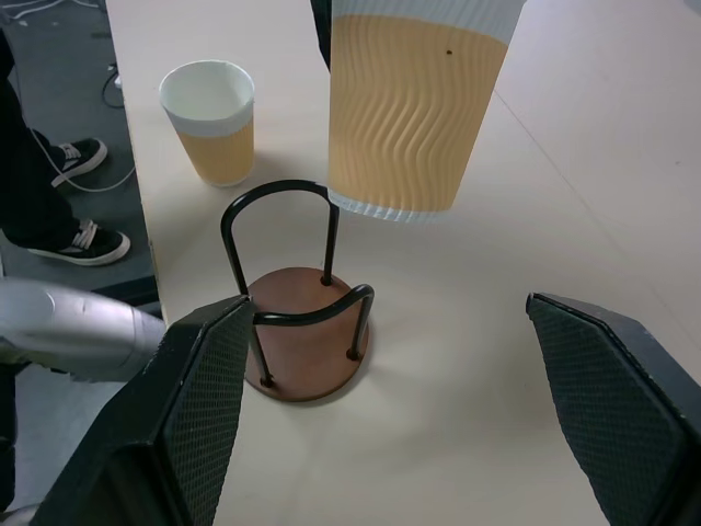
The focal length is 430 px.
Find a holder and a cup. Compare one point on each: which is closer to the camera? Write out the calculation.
Holder: at (314, 344), depth ≈ 32.1 cm
Cup: at (205, 93), depth ≈ 36.1 cm
Comparison: 32.1 < 36.1
Answer: holder
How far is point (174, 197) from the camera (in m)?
0.383
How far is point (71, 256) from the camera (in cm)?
117.2
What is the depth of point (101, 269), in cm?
121.7
